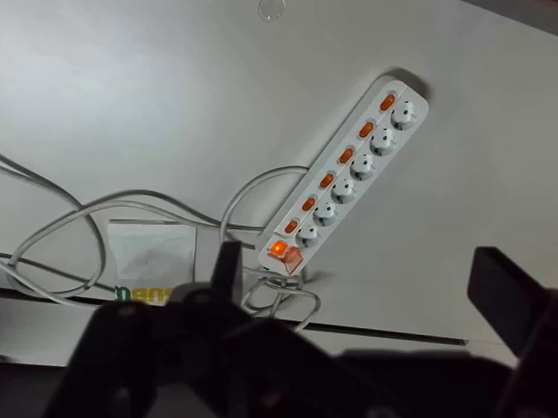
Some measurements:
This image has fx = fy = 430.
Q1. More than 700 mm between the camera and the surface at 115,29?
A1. no

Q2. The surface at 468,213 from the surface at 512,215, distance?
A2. 85 mm

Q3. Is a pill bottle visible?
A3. no

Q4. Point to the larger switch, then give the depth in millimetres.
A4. 279,249, 629 mm

